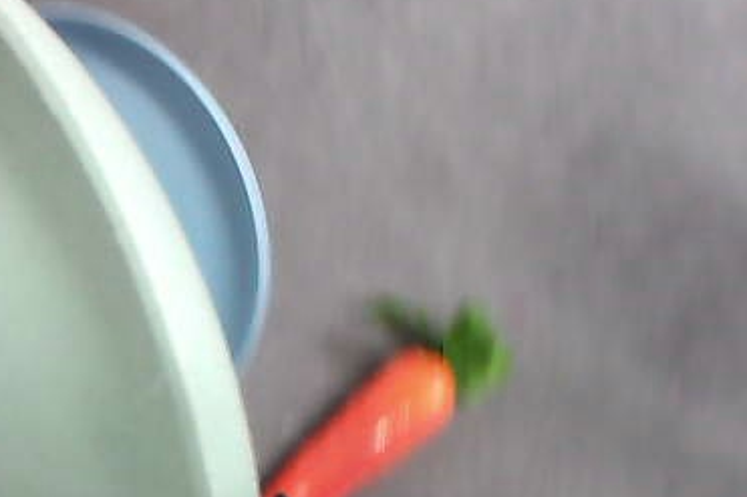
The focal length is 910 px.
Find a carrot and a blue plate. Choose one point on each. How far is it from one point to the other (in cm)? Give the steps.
Carrot: at (445, 369), depth ≈ 48.1 cm
Blue plate: at (196, 153), depth ≈ 39.6 cm
Offset in the image plane ≈ 15.9 cm
Depth offset = 48.1 − 39.6 = 8.5 cm
Distance = √(offset in the image plane² + depth offset²) = √(15.9² + 8.5²) = 18.0 cm
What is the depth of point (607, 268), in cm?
55.3
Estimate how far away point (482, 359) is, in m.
0.48
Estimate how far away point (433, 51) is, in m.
0.65
